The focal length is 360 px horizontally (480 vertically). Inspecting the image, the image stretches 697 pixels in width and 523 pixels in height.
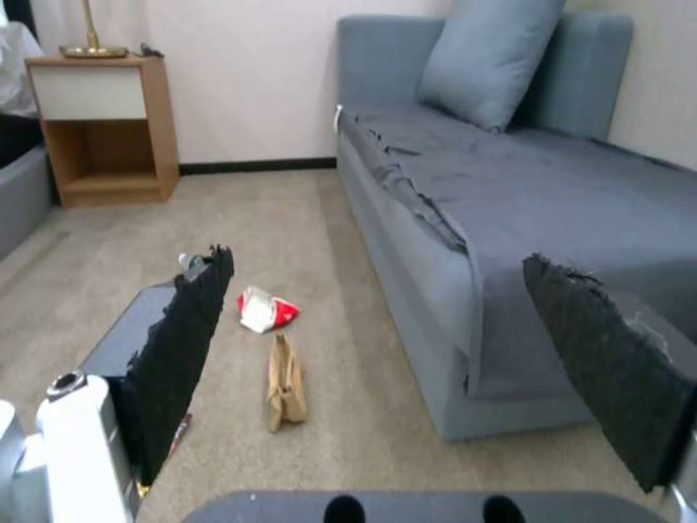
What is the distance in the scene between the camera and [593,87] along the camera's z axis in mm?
1096

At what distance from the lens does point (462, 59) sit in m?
1.330

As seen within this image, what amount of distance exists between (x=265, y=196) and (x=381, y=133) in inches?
28.56

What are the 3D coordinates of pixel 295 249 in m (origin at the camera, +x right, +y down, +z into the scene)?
(-0.190, -0.037, 1.261)

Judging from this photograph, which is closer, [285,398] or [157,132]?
[285,398]

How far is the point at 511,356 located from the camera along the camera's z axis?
1.758 feet

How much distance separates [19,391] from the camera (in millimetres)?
744

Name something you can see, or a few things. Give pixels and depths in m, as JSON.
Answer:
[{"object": "brown paper bag", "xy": [285, 383], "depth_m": 0.740}, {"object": "red-and-white wrapper", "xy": [264, 311], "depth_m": 0.929}]

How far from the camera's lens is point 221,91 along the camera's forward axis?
1.748 meters

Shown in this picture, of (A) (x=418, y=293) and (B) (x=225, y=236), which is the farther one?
(B) (x=225, y=236)

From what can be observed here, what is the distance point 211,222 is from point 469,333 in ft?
3.804

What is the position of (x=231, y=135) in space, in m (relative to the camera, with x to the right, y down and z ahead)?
(-0.607, -0.497, 1.821)

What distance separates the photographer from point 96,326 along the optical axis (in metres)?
0.908

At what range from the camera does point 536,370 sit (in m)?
0.557

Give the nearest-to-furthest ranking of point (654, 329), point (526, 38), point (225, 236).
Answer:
point (654, 329) → point (526, 38) → point (225, 236)

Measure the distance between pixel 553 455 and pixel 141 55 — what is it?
1.834m

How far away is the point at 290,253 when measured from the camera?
1.233 m

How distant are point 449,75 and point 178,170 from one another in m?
1.338
